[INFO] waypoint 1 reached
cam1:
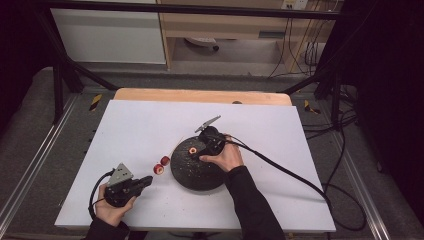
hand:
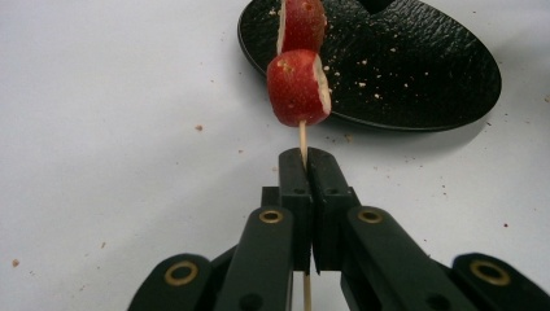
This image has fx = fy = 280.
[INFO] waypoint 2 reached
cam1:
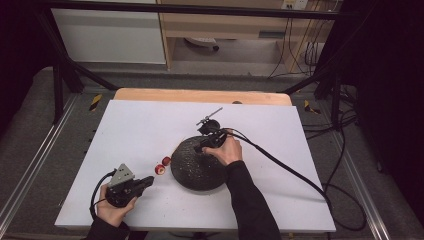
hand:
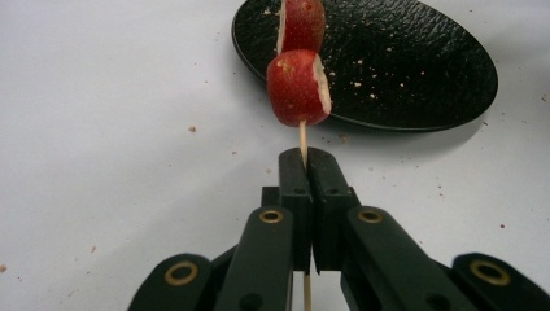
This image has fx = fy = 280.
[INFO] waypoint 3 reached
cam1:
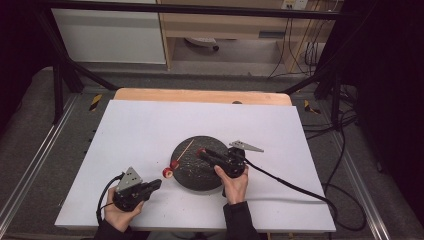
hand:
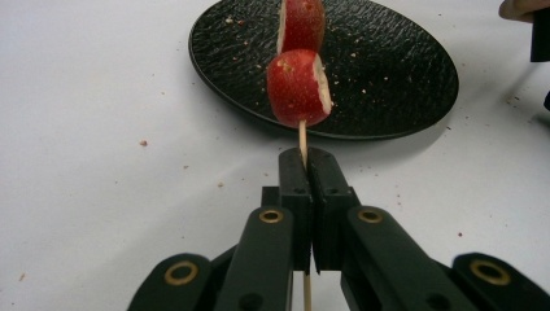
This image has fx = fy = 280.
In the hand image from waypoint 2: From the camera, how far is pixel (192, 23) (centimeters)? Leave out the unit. 25
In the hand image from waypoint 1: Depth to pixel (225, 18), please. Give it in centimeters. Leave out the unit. 27
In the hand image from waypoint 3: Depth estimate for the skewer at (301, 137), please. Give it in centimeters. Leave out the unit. 11
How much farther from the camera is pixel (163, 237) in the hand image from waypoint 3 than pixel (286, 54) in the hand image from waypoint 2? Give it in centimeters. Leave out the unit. 4
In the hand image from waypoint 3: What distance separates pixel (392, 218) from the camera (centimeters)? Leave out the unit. 7
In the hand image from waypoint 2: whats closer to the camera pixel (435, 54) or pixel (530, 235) pixel (530, 235)
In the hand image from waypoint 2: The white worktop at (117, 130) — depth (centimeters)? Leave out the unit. 17
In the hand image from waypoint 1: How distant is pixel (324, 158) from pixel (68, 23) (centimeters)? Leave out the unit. 26
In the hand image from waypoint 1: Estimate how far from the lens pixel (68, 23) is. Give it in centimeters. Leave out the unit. 24
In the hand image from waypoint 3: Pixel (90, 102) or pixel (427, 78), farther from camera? pixel (427, 78)
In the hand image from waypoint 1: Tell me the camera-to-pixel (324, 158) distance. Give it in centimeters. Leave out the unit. 10
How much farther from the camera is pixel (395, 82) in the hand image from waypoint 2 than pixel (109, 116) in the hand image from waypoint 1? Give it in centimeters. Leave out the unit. 3
